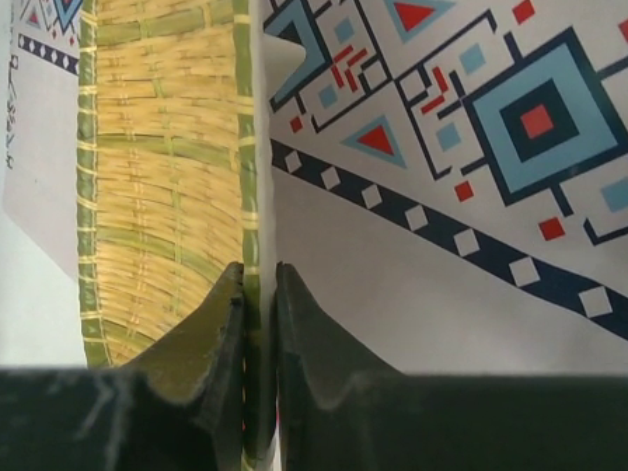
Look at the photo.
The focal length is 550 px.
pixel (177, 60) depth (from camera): 0.178 m
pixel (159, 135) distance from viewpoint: 0.199 m
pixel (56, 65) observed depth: 0.331 m
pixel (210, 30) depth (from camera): 0.156 m
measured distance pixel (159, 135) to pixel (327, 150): 0.063 m
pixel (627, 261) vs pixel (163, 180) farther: pixel (163, 180)
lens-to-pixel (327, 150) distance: 0.196 m
